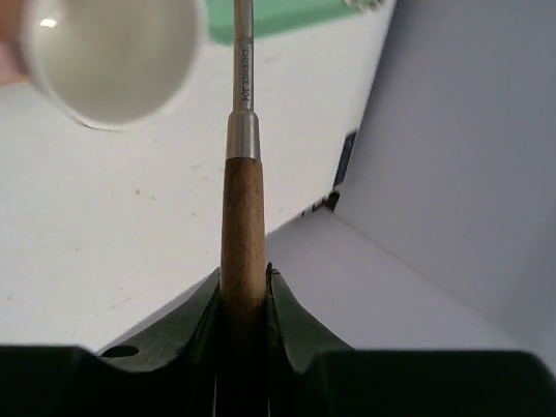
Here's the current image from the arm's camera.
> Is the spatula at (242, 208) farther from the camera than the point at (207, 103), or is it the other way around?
The point at (207, 103)
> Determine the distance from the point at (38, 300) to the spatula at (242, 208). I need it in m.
0.327m
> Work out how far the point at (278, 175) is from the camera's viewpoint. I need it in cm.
55.2cm
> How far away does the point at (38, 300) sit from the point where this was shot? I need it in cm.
35.0cm
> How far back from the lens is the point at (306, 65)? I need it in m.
0.471m
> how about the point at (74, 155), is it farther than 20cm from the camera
Yep
